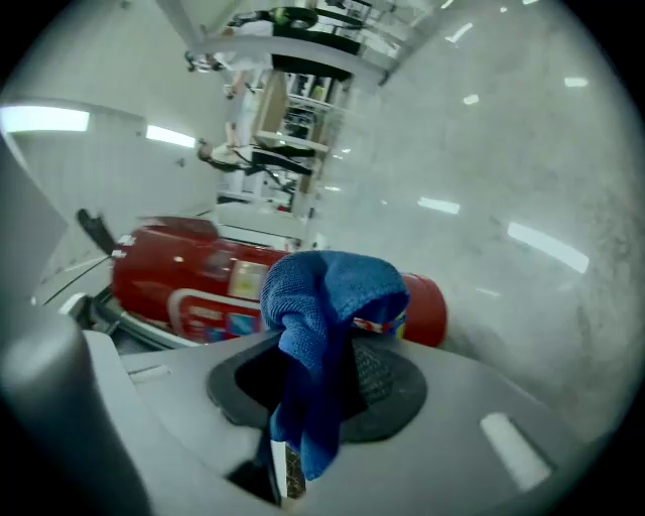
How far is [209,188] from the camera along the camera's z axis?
3.51 meters

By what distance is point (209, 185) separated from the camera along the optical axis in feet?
11.36

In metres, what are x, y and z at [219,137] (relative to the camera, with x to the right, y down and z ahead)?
(-2.649, -3.102, 2.952)

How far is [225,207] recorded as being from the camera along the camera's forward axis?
2.69 meters

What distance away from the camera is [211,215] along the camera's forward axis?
11.105 feet

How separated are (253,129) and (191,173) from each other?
9.584 ft

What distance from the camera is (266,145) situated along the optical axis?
4.560 feet

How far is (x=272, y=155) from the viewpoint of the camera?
4.673ft

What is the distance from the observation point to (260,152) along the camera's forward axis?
54.35 inches

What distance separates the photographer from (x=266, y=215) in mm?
2887

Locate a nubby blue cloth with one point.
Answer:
[328,293]

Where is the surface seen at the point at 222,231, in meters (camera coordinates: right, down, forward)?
(-2.089, -0.527, 2.901)
